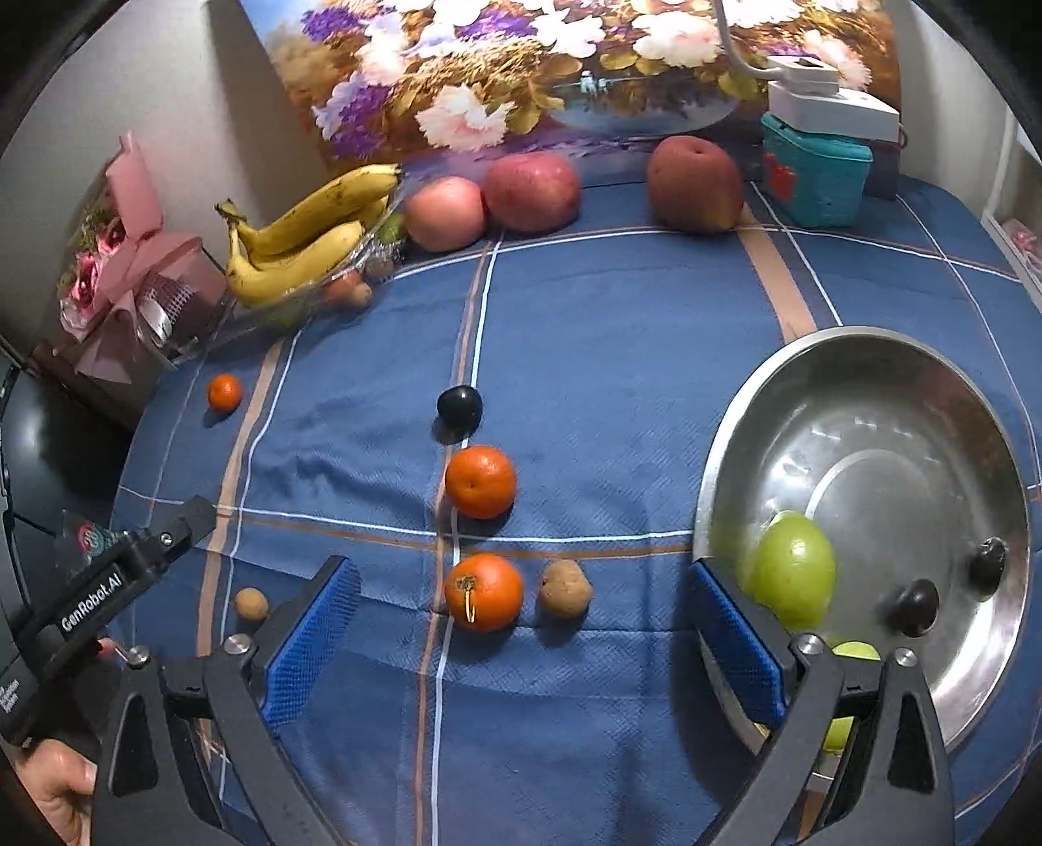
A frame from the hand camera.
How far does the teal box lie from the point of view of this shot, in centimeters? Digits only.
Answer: 18.1
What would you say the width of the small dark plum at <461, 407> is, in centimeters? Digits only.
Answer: 2.6
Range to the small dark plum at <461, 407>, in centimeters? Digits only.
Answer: 22.3
